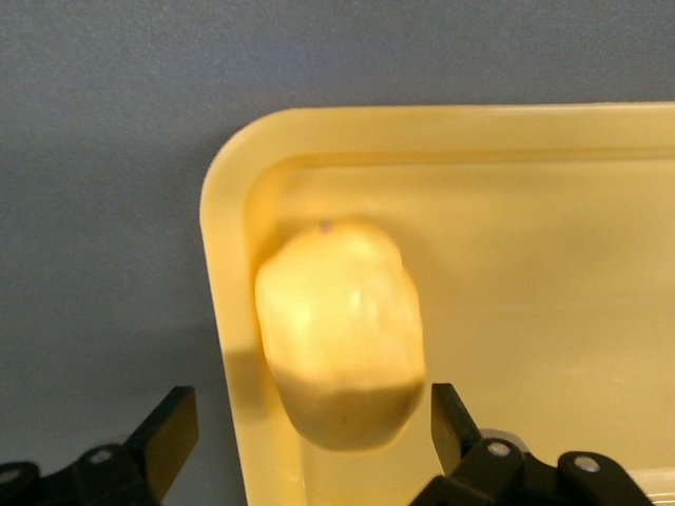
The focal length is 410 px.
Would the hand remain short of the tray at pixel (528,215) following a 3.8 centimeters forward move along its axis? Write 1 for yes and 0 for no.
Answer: 0
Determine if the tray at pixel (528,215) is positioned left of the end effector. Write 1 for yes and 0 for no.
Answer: 0
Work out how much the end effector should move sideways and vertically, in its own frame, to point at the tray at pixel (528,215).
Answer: 9.0 centimeters to the right; 7.9 centimeters up
